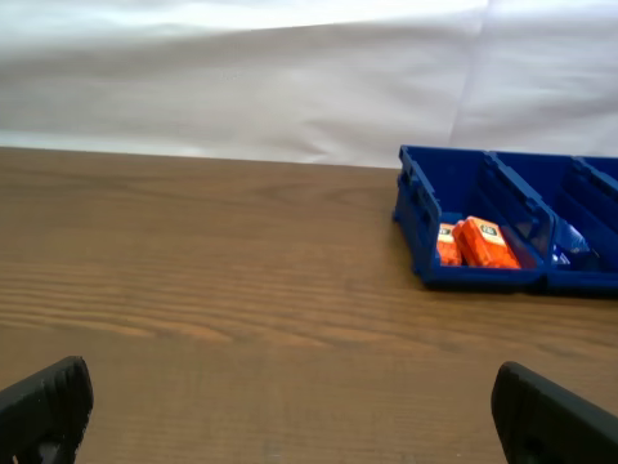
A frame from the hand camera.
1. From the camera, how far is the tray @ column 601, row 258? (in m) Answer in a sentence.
From the viewpoint of this photo, the tray @ column 601, row 258 is 0.423m away.
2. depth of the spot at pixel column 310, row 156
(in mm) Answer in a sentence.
Measured from the camera, the spot at pixel column 310, row 156 is 600mm away.
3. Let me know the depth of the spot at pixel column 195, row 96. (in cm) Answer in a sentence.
The spot at pixel column 195, row 96 appears at a camera distance of 55.5cm.
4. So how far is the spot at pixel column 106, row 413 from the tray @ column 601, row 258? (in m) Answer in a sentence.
The straight-line distance between the spot at pixel column 106, row 413 and the tray @ column 601, row 258 is 0.456m.
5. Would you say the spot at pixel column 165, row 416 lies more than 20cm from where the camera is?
yes
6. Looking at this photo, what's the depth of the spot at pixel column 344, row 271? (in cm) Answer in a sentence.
The spot at pixel column 344, row 271 appears at a camera distance of 40.1cm.
